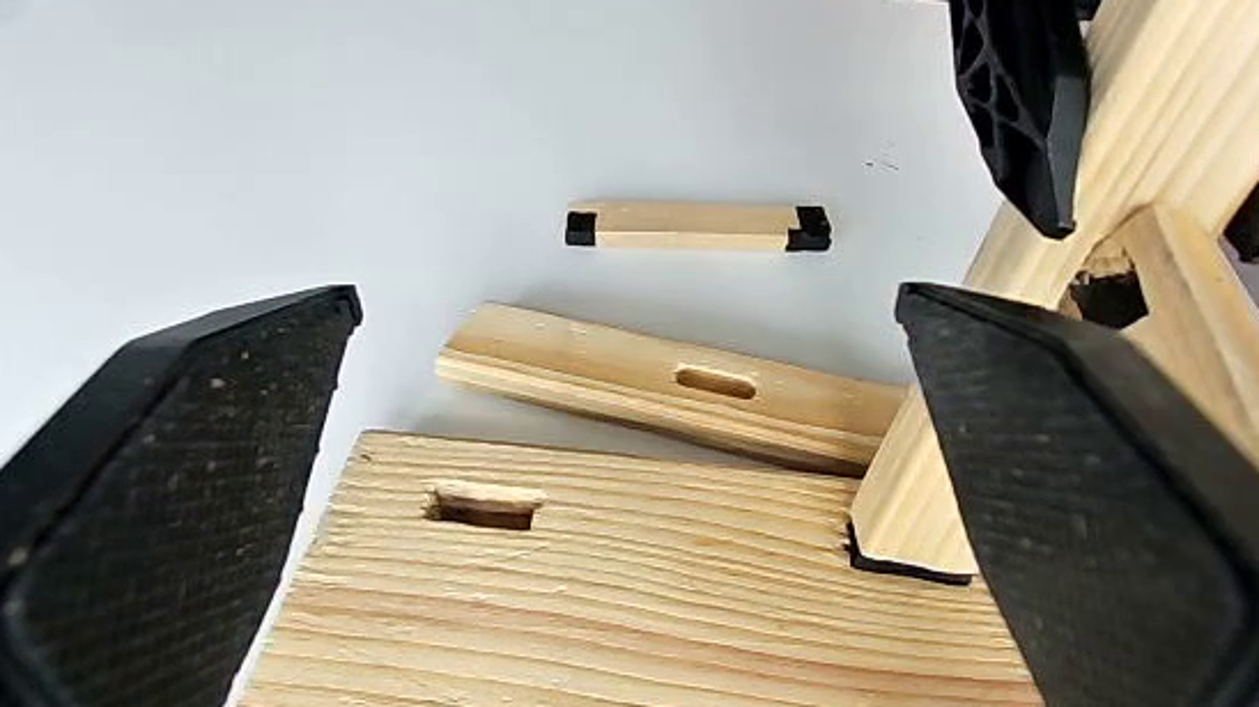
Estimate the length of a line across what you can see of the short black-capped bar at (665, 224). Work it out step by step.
Real span ~ 12.9 cm
Endpoints: (566, 222), (830, 228)
Apparent span = sqrt((830 - 566)**2 + (228 - 222)**2) = 264 px
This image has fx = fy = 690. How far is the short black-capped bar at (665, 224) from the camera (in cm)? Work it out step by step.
Distance = focal length * real span / apparent span = 690 * 12.9 / 264 = 33.7 cm
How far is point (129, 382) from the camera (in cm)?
6.3
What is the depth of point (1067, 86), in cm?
13.4
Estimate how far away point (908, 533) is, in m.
0.20
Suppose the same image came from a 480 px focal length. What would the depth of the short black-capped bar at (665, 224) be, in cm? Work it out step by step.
Distance = focal length * real span / apparent span = 480 * 12.9 / 264 = 23.5 cm
